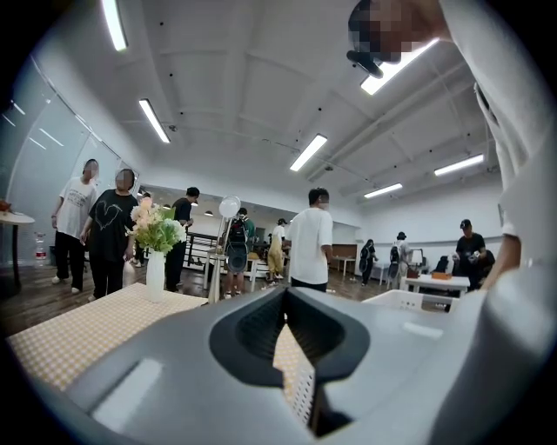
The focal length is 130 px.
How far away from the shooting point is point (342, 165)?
3389 mm

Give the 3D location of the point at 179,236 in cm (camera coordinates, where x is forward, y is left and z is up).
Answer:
(44.0, 39.4, -5.6)

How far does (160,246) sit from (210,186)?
353.2 cm

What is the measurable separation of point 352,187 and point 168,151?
20.489 ft

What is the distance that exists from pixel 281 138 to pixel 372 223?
4507 mm

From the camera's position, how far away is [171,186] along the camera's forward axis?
2990 mm

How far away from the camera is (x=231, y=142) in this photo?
3228mm

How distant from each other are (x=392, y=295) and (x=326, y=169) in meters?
2.90

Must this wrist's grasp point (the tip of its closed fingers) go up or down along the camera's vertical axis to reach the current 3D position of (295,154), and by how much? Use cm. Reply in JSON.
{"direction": "up", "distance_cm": 192.0}

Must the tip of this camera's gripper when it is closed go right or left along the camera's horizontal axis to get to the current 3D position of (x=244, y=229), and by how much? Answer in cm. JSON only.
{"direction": "left", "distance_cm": 57.6}

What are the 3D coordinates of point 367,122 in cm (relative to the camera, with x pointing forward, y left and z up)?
(195.8, -174.7, 201.9)

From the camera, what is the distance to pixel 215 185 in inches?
134.38

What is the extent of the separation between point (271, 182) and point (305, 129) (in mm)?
1855

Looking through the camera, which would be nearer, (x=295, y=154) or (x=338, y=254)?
(x=295, y=154)

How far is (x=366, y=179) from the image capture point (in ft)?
11.89

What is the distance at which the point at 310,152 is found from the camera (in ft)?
7.26

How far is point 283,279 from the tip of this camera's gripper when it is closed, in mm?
3784

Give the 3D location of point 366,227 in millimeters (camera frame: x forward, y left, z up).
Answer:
(4774, -3504, -194)

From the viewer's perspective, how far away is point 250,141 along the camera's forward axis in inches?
124.68

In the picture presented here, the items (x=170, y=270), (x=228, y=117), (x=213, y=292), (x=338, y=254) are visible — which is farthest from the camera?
(x=338, y=254)

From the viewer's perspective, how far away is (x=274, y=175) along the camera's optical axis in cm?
400.0

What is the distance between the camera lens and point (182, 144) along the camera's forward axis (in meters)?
3.03

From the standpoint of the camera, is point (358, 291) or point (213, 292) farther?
point (358, 291)

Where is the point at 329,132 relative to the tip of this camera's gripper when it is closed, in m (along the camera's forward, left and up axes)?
(2.383, -1.083, 2.065)

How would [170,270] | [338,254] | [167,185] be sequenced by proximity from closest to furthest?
[170,270] → [167,185] → [338,254]

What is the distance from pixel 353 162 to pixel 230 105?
10.991 feet

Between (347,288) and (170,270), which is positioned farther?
(347,288)
